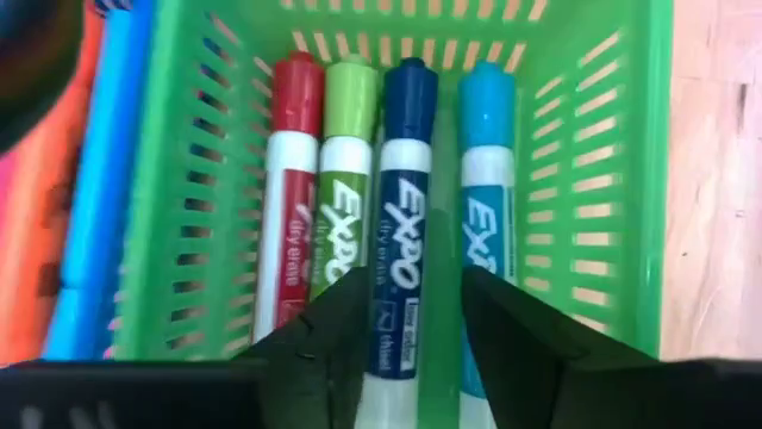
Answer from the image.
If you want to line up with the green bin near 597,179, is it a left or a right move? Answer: Right
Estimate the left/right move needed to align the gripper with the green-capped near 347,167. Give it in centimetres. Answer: Left 2.2 cm
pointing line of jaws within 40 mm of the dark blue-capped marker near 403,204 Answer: Yes
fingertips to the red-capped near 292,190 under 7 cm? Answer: Yes
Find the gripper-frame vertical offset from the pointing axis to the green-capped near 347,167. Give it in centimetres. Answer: Up 2.9 cm
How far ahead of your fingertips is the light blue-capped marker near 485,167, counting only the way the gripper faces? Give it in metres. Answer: ~0.021 m
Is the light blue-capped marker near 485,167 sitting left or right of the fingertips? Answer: Right
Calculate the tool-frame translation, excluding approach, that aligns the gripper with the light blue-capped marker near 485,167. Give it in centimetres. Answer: Right 2.1 cm, up 2.9 cm
